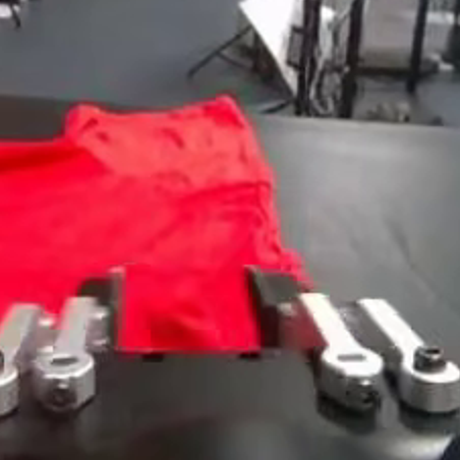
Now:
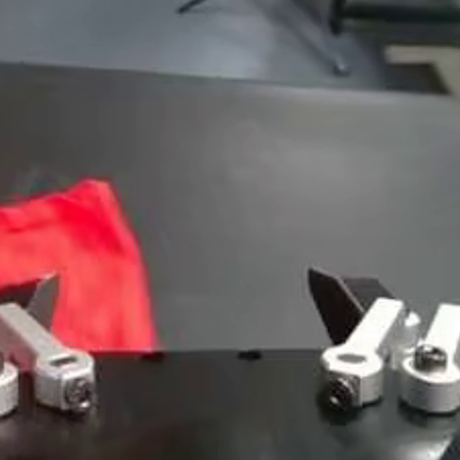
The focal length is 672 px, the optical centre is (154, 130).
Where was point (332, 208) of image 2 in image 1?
[296, 169]
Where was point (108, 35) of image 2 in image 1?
hidden
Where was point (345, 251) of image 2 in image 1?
[302, 187]
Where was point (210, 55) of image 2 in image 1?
hidden
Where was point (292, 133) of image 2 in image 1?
[272, 135]
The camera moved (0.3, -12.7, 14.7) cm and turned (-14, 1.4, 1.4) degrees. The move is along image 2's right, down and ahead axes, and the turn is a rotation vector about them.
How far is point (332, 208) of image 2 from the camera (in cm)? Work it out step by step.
Same point in image 1: (296, 169)
Lens distortion: small
Without the rotation = (296, 169) rotated by (14, -1.4, -1.4) degrees = (280, 0)
Shift in y = 0 - 208 = -208 px
Pixels from centre = 0 - 130 = -130 px
Depth = (focal length · move down - pixels from centre · move ahead) / shift = (672 · (-12.7) - (-130) · 14.7) / (-208) = (-8534.4 - (-1911)) / (-208) = -6623.4 / (-208) = 31.8 cm
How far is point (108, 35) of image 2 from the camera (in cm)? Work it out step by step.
Same point in image 1: hidden, so can't triangulate
Estimated depth ≈ 219.6 cm
